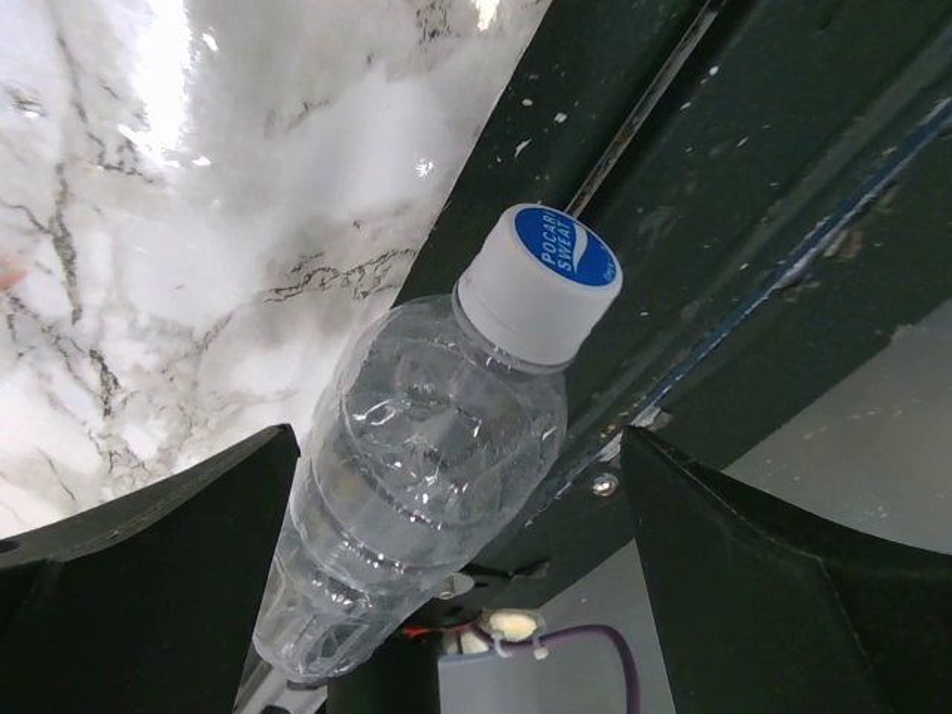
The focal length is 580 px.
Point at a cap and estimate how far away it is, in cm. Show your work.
Pixel: (540, 283)
Edges: (482, 247), (595, 322)
Span in pixels = sqrt((595 - 482)^2 + (322 - 247)^2) = 136 px
Actual span ≈ 2.8 cm
Distance from the camera = focal length * actual span / span in pixels = 580 * 2.8 / 136 = 11.9 cm
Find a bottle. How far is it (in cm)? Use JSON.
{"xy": [435, 438], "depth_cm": 12.4}
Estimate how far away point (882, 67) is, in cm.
12.9
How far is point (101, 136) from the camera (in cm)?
11.9
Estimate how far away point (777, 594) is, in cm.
7.1
